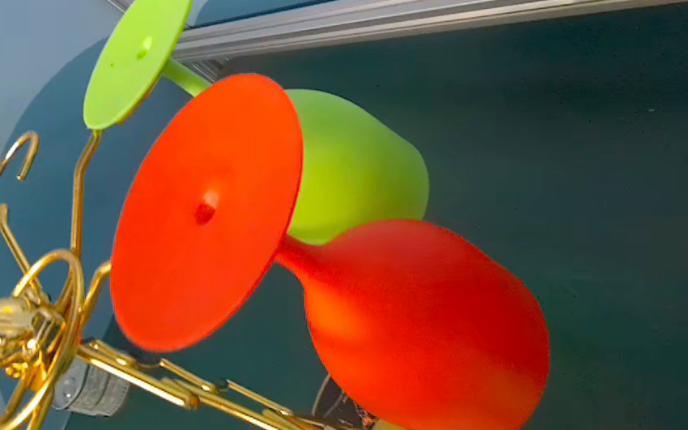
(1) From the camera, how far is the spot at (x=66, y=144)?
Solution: 72.4 cm
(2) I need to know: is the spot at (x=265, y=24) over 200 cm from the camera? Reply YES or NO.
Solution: NO
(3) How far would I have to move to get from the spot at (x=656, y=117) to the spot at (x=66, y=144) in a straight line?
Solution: 68.7 cm
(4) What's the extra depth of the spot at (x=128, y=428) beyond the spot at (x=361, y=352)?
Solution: 43.9 cm
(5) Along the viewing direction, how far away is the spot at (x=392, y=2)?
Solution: 50.5 cm
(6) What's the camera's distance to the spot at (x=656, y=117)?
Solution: 39.3 cm
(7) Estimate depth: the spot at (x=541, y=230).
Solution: 41.6 cm
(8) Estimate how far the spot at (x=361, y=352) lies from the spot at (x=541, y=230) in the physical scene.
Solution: 26.7 cm
